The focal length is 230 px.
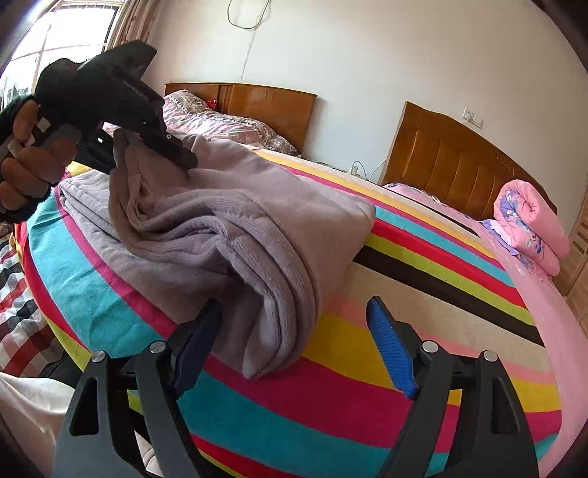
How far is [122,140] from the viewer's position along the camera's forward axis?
0.392 ft

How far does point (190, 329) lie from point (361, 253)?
0.207 meters

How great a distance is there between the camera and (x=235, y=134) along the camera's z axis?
1.195 metres

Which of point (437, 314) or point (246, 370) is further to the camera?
point (437, 314)

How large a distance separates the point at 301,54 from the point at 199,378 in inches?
72.39

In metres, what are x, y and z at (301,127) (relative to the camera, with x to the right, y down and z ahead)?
(0.040, -0.835, 1.480)

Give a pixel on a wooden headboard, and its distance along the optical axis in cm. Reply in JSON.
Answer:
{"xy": [452, 162], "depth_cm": 117.0}

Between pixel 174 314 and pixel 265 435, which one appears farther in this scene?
pixel 174 314

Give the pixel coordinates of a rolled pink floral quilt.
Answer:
[529,224]

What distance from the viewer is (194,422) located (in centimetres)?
8.1

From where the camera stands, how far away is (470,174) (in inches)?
45.30

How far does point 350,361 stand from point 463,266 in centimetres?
28.9

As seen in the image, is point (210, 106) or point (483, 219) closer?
point (483, 219)

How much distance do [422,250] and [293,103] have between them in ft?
4.943

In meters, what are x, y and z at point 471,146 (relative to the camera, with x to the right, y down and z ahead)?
(1.204, -0.665, 1.102)

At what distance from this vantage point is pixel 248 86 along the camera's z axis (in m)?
1.406

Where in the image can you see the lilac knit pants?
[235,206]

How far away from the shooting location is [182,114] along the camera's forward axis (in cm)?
132.8

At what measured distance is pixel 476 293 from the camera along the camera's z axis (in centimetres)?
23.7

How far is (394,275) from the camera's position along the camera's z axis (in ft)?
0.749

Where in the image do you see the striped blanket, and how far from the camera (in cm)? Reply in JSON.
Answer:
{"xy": [331, 386], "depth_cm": 11.8}
